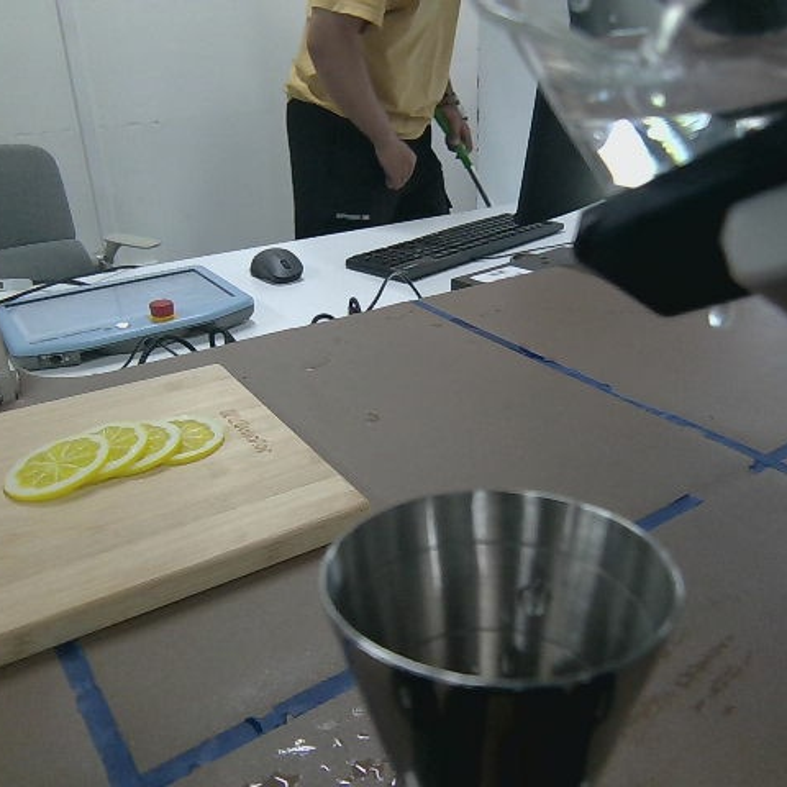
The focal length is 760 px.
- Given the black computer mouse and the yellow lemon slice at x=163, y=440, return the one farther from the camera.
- The black computer mouse
